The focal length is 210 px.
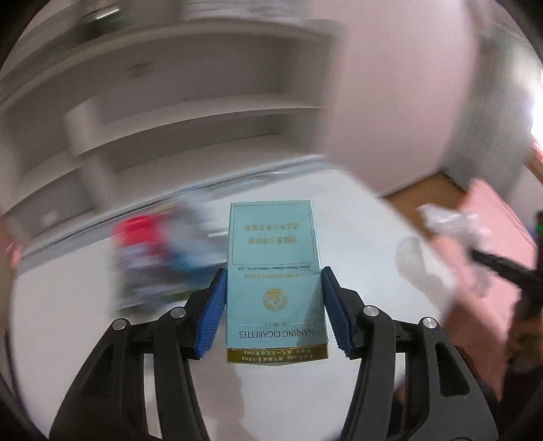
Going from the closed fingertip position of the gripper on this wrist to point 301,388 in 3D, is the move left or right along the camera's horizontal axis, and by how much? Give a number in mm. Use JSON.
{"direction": "right", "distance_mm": 30}

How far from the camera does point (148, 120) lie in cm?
28.9

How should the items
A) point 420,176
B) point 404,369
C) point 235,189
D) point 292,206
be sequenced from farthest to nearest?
point 420,176
point 235,189
point 404,369
point 292,206

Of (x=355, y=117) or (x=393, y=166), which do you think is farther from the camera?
(x=393, y=166)

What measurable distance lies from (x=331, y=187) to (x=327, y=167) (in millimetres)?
75

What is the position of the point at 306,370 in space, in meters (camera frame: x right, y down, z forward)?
(0.036, 0.157, 0.174)

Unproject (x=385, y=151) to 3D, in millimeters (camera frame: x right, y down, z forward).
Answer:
(654, -393, 1027)

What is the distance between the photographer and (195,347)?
0.200 ft

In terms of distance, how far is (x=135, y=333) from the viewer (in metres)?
0.062

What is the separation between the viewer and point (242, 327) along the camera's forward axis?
99 mm

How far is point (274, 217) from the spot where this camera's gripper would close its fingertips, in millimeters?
37

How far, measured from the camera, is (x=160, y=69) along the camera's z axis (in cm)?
29.4

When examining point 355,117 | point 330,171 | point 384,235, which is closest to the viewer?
point 384,235

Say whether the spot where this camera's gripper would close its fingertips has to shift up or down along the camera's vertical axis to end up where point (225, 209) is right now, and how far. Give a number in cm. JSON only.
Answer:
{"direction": "up", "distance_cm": 5.2}

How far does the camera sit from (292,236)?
12.6 centimetres

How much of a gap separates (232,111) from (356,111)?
0.617 m

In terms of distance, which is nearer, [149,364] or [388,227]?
[149,364]

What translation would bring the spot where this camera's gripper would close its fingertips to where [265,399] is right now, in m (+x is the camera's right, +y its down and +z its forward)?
(-0.006, 0.142, 0.019)

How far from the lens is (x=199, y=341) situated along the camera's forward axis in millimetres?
64

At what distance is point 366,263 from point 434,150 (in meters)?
2.081

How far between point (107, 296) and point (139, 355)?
0.718 ft

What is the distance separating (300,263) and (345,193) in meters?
0.310

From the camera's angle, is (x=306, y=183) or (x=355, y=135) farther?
(x=355, y=135)

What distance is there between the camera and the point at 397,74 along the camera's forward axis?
658 mm

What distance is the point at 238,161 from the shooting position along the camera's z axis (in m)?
0.431

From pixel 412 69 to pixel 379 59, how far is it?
337 millimetres

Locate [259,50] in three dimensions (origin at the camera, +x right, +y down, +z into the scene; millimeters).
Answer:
(-29, -395, 367)
